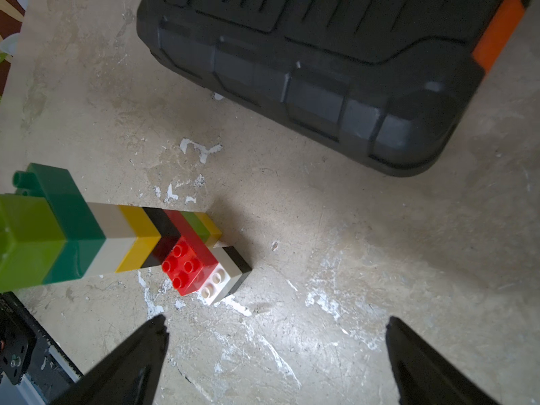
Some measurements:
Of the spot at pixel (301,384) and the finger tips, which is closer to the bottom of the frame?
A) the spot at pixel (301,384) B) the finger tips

A

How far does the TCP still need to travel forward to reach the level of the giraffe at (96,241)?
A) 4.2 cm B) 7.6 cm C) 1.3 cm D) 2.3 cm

A

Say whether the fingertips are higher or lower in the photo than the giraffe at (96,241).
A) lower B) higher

A

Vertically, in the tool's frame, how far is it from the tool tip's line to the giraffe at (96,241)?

Up 1.1 cm.

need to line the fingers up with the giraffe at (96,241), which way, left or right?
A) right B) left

B

